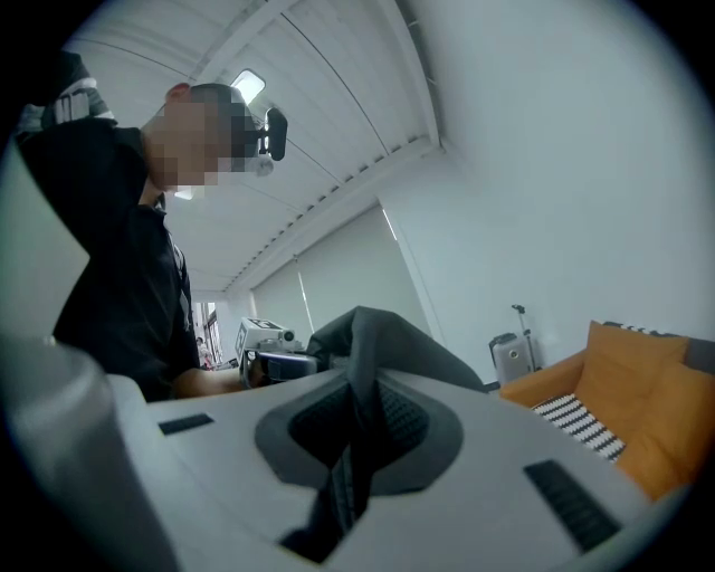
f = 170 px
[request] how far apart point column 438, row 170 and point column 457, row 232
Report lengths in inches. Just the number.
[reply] 29.3
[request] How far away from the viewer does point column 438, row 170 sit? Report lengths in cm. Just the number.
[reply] 150.9
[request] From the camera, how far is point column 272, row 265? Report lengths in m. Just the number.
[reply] 2.801
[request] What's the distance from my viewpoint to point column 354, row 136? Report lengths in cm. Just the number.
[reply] 137.8
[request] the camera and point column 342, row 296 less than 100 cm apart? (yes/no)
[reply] No.
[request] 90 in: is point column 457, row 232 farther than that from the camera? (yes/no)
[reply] No.
